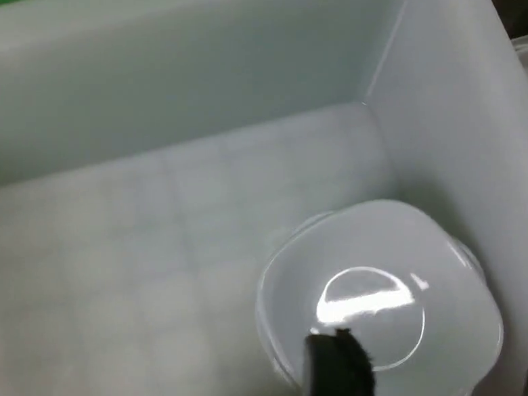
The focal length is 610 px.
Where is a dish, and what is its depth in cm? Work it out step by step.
Position in the image: (412, 254)
Edges: (286, 244), (475, 387)
Span in the image = sqrt((475 - 286)^2 + (387 - 244)^2) = 237 px
True span ≈ 12.7 cm
Depth = focal length * true span / span in the image = 610 * 12.7 / 237 = 32.7 cm
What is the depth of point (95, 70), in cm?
37.0
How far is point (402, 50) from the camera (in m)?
0.372
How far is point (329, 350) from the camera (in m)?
0.103
